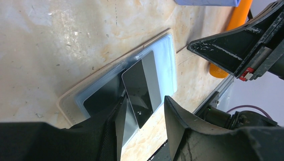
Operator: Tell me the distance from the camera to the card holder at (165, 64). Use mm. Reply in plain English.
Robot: The estimated depth of the card holder at (165, 64) from the camera is 202 millimetres.
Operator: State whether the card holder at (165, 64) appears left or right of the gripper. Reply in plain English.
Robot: Aligning the TCP with the card holder at (165, 64) requires a shift to the right.
